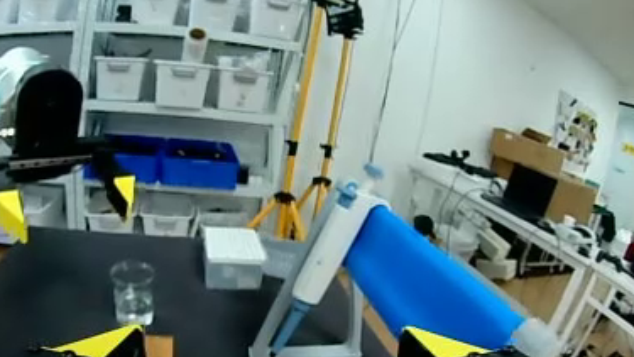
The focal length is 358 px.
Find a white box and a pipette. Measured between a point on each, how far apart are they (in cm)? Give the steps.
White box: at (236, 254), depth ≈ 62.3 cm
Pipette: at (322, 251), depth ≈ 32.5 cm
Difference in the image plane ≈ 12.0 cm
Depth difference = 62.3 − 32.5 = 29.8 cm
Straight-line distance = √(difference in the image plane² + depth difference²) = √(12.0² + 29.8²) = 32.1 cm
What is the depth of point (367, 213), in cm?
32.1
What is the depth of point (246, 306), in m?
0.586
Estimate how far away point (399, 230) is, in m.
0.277
